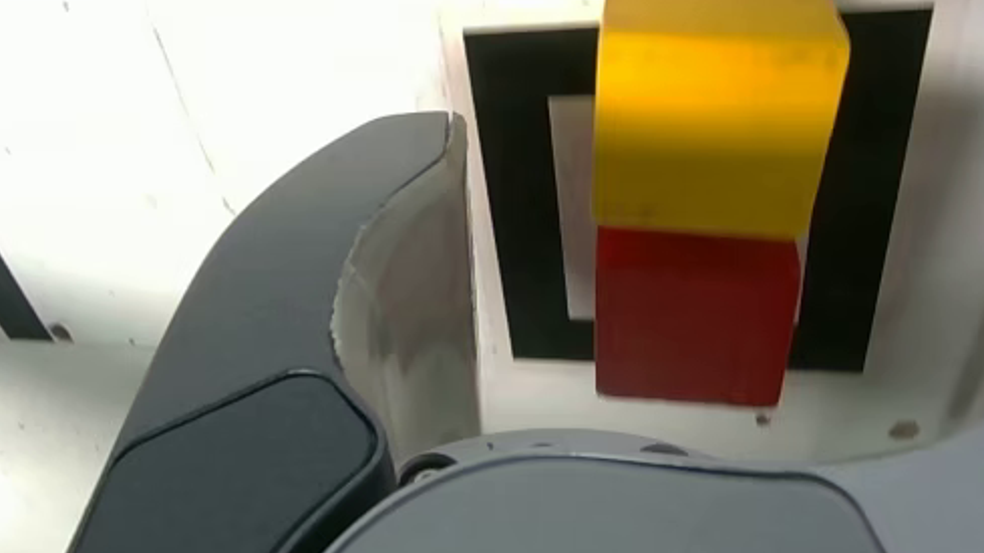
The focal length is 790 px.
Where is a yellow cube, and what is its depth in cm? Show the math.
Position in the image: (719, 57)
Edges: (596, 91), (837, 105)
Size in the image = √((837 − 596)² + (105 − 91)²) = 241 px
True size ≈ 3.7 cm
Distance from the camera = focal length × true size ÷ size in the image = 790 × 3.7 ÷ 241 = 12.1 cm
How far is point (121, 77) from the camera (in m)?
0.208
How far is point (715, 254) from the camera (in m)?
0.147
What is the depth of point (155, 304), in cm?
25.9
